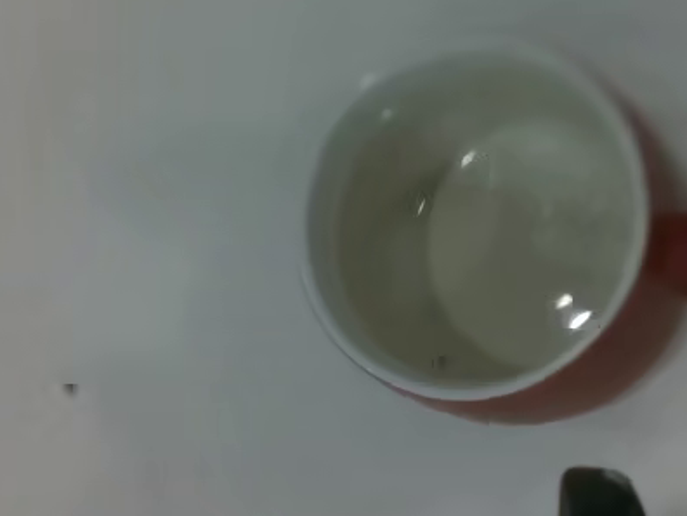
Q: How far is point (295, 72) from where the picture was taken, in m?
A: 0.309 m
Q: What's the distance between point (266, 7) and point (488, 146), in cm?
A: 8.2 cm
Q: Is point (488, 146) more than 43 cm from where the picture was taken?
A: nope
